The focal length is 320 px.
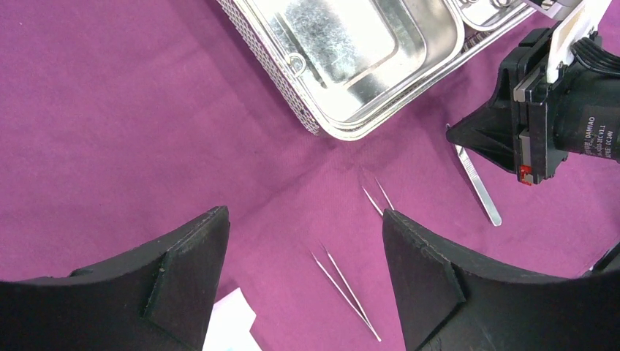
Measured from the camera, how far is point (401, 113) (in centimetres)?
32.0

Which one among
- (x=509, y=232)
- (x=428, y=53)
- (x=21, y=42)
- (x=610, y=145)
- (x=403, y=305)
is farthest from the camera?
(x=509, y=232)

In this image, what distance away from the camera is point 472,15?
1.104ft

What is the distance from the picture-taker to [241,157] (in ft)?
0.937

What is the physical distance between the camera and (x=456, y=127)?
29.9cm

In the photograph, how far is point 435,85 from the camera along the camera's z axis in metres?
0.329

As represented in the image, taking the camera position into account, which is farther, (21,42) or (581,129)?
(21,42)

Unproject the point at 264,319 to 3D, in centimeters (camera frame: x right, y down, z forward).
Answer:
(-4.2, 13.2, 29.2)

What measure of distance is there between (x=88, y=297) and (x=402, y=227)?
0.098m

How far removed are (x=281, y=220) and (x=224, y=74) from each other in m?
0.142

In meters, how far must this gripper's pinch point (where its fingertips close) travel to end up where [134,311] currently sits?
0.088

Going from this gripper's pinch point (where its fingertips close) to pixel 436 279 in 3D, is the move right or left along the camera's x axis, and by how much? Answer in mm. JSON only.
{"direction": "right", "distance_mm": 37}

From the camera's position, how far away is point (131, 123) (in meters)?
0.265

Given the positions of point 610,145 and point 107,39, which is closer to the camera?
point 610,145

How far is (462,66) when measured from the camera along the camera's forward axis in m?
0.336

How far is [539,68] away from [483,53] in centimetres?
16.2

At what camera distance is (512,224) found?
0.356 m

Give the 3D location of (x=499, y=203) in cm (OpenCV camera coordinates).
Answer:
(21.3, 2.9, 35.1)

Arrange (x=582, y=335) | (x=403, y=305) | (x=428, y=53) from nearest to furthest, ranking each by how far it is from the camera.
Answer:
(x=582, y=335), (x=403, y=305), (x=428, y=53)

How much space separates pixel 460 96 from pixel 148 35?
0.310 meters

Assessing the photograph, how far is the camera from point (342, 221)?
1.010 feet

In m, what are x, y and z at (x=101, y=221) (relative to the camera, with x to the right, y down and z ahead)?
(-0.174, 0.037, 0.260)

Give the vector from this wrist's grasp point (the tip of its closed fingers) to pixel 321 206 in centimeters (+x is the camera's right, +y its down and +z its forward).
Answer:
(1.3, 1.0, 15.3)

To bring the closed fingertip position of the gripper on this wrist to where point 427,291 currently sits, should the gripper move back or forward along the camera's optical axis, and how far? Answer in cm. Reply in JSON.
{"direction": "back", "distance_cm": 5.6}

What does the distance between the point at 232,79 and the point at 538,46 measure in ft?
0.769

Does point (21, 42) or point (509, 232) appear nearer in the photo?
point (21, 42)

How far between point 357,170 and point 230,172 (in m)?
0.120
